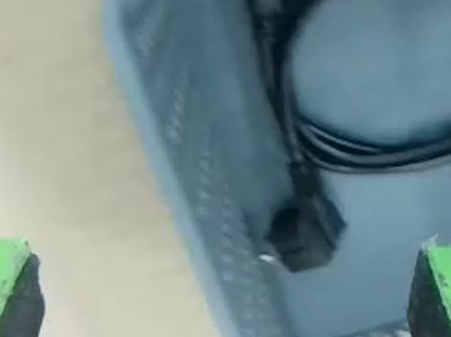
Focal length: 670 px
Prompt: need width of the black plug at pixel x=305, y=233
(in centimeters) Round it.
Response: 4 cm

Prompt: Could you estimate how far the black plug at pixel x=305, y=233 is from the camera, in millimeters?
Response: 361 mm

